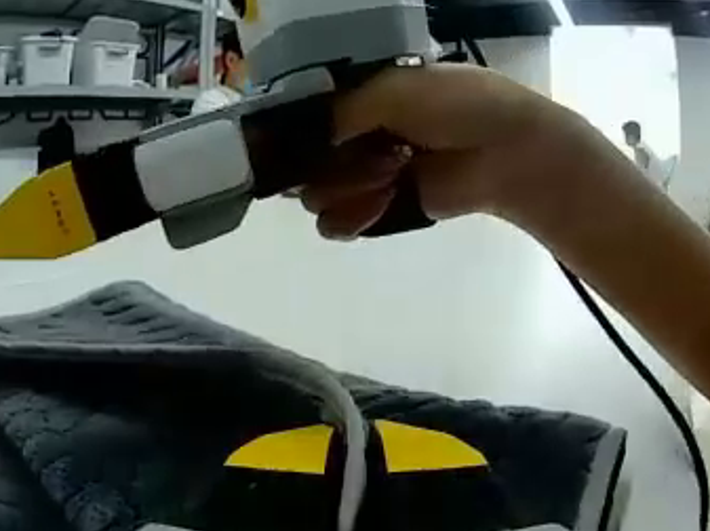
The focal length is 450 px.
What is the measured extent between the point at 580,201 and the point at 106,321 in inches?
10.99

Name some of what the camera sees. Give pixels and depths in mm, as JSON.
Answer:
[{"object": "grey quilted towel", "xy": [26, 437], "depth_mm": 131}, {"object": "white table", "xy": [489, 333], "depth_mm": 310}]

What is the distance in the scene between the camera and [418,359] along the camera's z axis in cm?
27.6

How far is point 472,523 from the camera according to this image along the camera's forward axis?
0.066 metres

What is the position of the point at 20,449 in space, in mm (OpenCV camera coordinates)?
(-130, 76, 128)

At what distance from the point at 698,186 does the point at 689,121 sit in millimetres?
789

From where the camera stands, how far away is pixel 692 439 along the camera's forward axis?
156 mm

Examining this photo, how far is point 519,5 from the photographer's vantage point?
447.5 centimetres

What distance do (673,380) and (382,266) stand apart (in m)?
0.335

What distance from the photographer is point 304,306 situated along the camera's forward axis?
0.372 m

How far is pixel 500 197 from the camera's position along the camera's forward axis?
158 mm

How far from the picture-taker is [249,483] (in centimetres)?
7.8

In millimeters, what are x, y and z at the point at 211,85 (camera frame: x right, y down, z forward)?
(-841, -1041, 2366)

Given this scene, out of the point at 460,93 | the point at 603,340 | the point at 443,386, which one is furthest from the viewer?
the point at 603,340

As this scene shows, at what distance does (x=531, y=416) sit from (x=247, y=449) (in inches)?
4.46

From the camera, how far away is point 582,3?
165.37 inches

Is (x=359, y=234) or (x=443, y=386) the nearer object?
(x=359, y=234)

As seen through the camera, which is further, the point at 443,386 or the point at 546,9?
the point at 546,9
